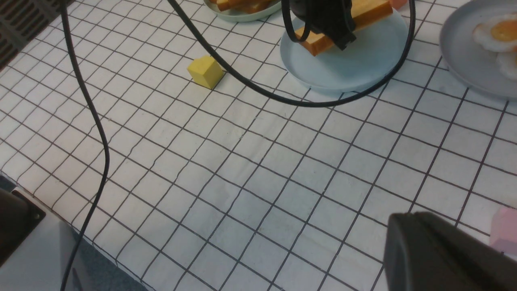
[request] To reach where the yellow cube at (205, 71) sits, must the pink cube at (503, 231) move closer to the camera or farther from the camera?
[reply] farther
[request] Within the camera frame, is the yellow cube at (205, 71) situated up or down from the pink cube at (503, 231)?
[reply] up
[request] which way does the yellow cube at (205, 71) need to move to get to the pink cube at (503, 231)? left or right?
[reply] right
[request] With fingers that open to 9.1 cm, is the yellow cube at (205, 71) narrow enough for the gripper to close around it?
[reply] yes
